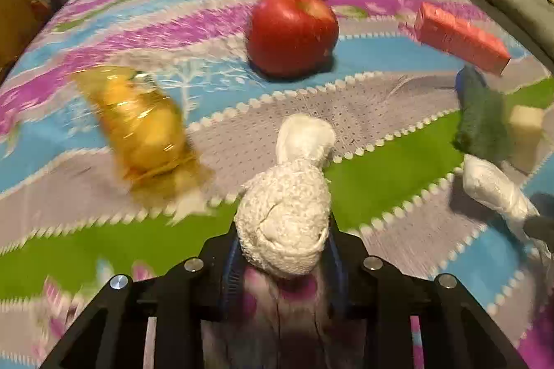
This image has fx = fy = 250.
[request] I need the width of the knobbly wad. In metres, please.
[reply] Somewhere near 0.035 m.
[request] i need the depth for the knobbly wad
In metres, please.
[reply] Estimated at 0.089 m.
